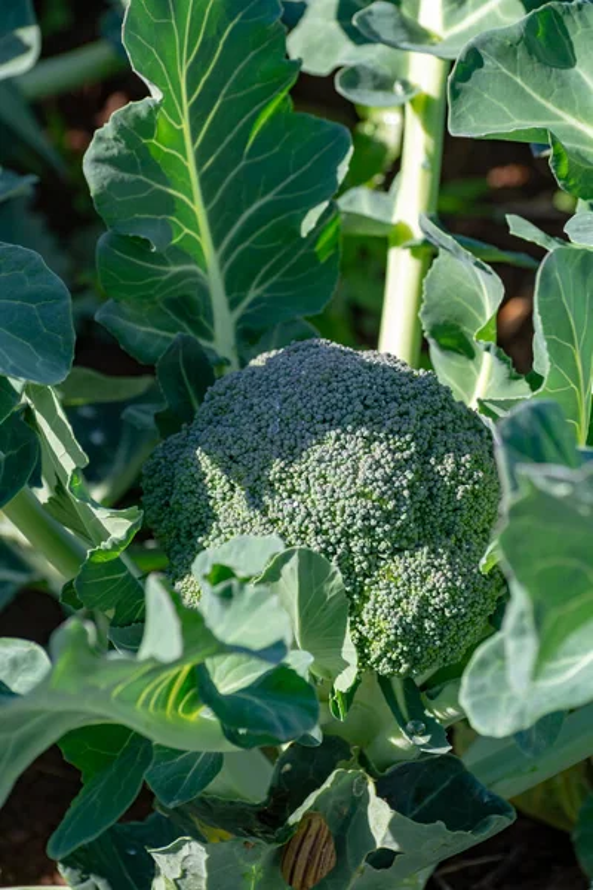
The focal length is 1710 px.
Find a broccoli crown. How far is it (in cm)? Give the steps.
Position in the image: (343, 491)
Endpoints: (200, 408), (500, 580)
Size in the image = sqrt((500 - 200)^2 + (580 - 408)^2) = 346 px
True size: about 14.1 cm
Distance from the camera = focal length * true size / size in the image = 1710 * 14.1 / 346 = 69.7 cm
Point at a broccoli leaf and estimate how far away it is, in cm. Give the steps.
Position in the image: (466, 325)
Endpoints: (429, 220), (488, 401)
Size in the image = sqrt((488 - 429)^2 + (401 - 220)^2) = 190 px
True size: about 8.6 cm
Distance from the camera = focal length * true size / size in the image = 1710 * 8.6 / 190 = 77.4 cm
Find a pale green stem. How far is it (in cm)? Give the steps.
Position in the image: (415, 202)
Endpoints: (398, 356), (433, 0)
Size in the image = sqrt((433 - 398)^2 + (356 - 0)^2) = 358 px
True size: about 17.5 cm
Distance from the camera = focal length * true size / size in the image = 1710 * 17.5 / 358 = 83.6 cm
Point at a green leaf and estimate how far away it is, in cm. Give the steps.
Position in the image: (358, 819)
Endpoints: (186, 825), (512, 810)
Size in the image = sqrt((512 - 186)^2 + (825 - 810)^2) = 326 px
True size: about 13.4 cm
Distance from the camera = focal length * true size / size in the image = 1710 * 13.4 / 326 = 70.3 cm
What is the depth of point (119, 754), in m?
0.652
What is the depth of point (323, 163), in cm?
78.3
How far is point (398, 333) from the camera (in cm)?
83.5
